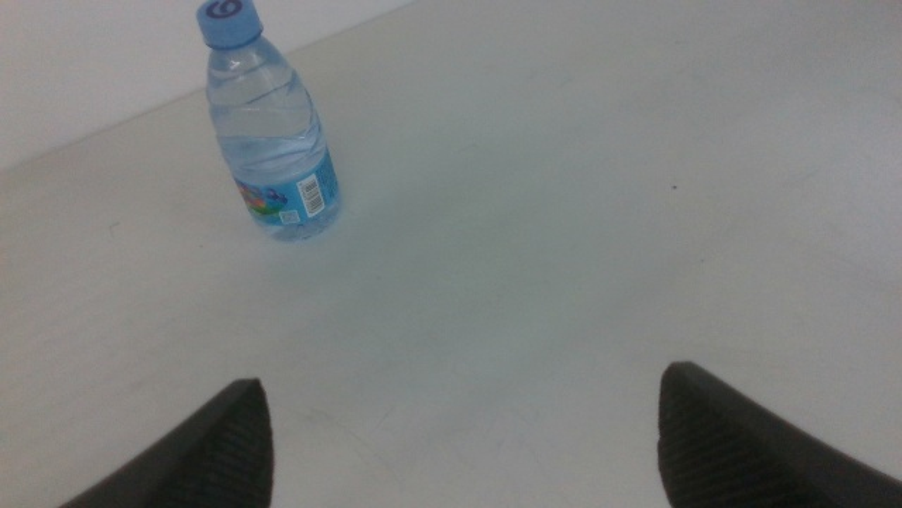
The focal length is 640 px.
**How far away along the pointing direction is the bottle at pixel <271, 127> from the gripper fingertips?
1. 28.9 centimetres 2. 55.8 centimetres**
1

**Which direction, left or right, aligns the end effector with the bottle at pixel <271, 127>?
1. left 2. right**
1

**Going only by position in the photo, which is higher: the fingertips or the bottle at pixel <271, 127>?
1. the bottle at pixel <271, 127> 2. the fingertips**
1

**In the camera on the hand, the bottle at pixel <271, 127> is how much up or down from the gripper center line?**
Up by 0.5 centimetres.

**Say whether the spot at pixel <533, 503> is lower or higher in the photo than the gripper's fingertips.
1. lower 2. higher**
1

